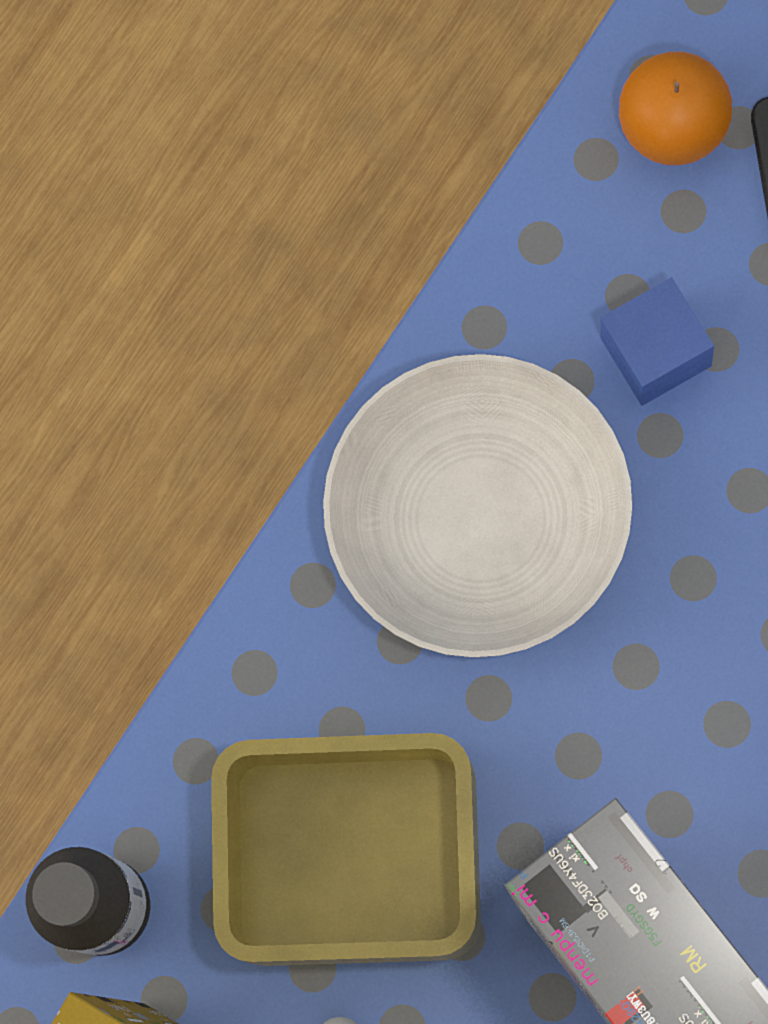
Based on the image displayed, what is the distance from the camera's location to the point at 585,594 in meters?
1.422

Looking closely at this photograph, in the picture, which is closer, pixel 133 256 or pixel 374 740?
pixel 374 740

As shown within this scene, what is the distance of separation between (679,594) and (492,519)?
0.105 metres

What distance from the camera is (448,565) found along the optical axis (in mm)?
1459

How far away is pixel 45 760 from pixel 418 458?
96.6 cm

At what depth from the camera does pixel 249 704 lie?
1457 mm

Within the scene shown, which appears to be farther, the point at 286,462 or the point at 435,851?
the point at 286,462

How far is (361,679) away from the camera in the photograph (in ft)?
4.773

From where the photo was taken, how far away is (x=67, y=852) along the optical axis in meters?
1.372

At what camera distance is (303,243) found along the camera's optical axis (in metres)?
2.426

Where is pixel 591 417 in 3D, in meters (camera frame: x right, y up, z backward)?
(0.106, 0.048, -1.434)

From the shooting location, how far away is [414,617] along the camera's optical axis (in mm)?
1437

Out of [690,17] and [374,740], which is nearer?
[374,740]

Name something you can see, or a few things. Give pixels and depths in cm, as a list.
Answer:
- bin [345,850]: 143.5 cm
- bottle [87,902]: 133.9 cm

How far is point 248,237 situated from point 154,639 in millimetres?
361

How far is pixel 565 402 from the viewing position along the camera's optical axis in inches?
56.80

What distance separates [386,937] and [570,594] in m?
0.199

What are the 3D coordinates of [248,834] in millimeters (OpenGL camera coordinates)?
(-70, -166, -1441)
